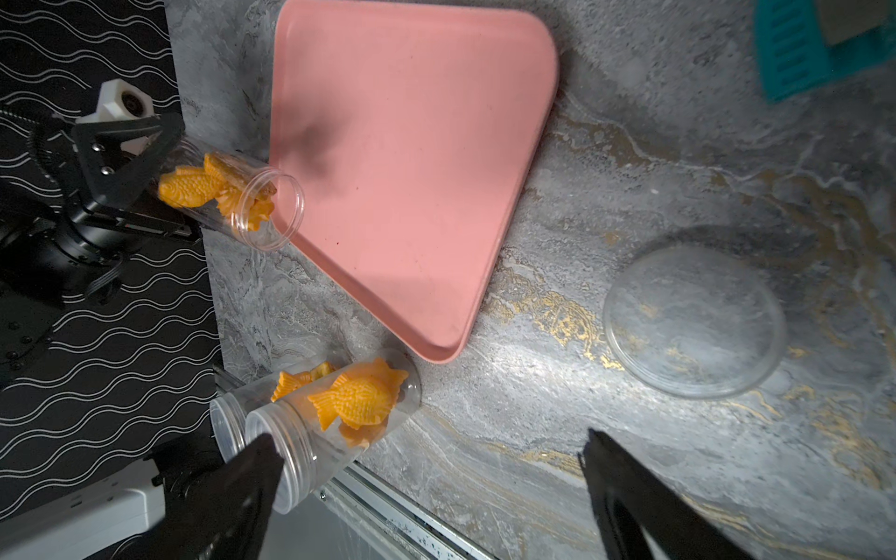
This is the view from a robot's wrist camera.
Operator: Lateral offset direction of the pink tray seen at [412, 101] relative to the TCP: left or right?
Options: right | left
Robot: left
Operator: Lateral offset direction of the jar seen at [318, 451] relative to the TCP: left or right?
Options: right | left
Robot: left
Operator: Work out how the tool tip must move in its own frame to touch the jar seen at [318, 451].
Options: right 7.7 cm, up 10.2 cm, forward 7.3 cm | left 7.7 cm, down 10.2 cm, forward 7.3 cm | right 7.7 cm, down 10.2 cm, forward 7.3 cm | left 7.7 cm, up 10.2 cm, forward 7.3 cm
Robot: left 7.7 cm, down 10.2 cm, forward 7.3 cm
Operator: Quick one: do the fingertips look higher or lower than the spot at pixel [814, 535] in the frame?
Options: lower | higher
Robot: higher
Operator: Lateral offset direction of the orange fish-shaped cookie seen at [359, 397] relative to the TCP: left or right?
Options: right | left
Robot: left
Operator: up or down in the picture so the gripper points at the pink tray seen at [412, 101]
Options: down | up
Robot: up
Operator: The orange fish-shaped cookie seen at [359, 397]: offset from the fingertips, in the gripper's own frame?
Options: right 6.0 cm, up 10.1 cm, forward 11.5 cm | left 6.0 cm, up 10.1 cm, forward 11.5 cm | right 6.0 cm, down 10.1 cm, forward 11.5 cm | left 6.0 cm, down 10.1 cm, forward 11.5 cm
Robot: left 6.0 cm, down 10.1 cm, forward 11.5 cm
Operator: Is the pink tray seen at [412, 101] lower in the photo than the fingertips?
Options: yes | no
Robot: no
